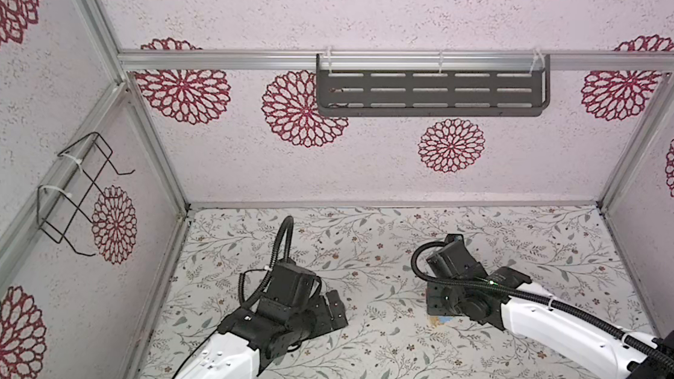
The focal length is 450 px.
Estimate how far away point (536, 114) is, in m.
0.960
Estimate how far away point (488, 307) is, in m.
0.621
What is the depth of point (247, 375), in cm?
56.5
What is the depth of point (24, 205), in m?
0.717
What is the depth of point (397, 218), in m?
1.217
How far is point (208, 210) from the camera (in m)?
1.258
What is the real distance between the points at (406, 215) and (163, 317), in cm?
65.0
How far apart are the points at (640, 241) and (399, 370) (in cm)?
70.5
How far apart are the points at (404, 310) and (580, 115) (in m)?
0.633
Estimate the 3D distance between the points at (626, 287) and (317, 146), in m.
0.834
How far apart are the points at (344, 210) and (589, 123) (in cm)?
65.9
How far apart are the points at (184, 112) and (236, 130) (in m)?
0.122
